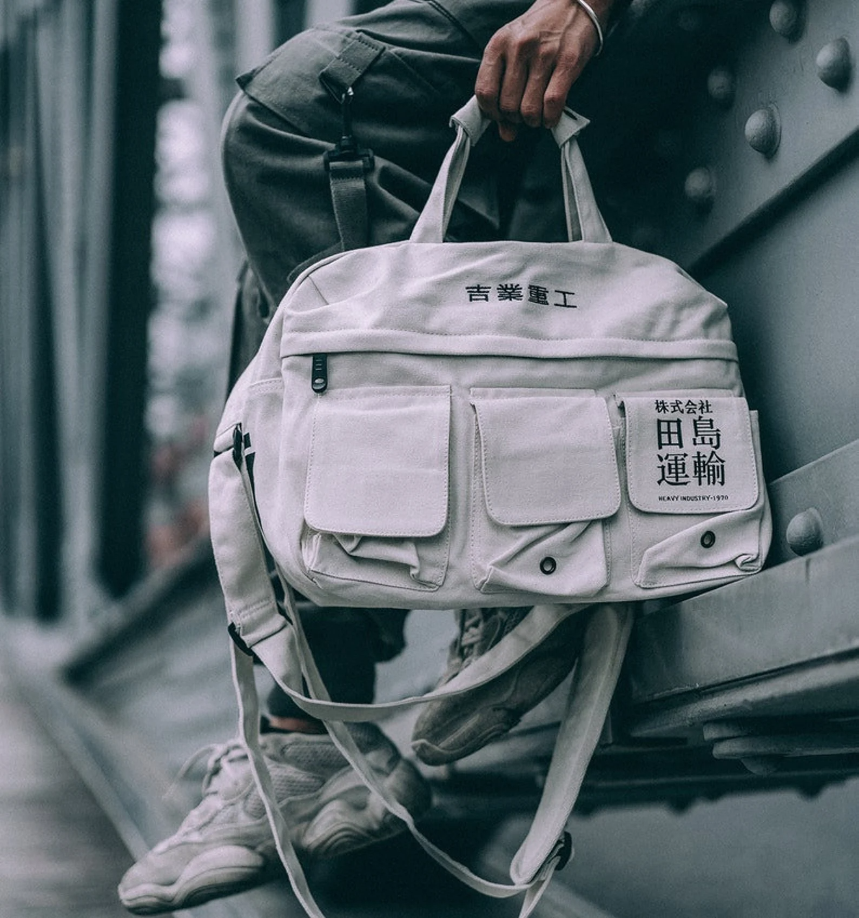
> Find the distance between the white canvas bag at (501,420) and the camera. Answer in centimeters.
Depth: 152.5 cm.
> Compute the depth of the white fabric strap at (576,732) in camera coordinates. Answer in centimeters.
164.1 cm or so.
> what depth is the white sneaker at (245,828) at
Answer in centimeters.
Depth: 181.4 cm.
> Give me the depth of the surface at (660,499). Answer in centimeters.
It's 155.0 cm away.
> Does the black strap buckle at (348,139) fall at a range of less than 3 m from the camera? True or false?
True
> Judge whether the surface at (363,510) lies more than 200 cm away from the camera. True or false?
False
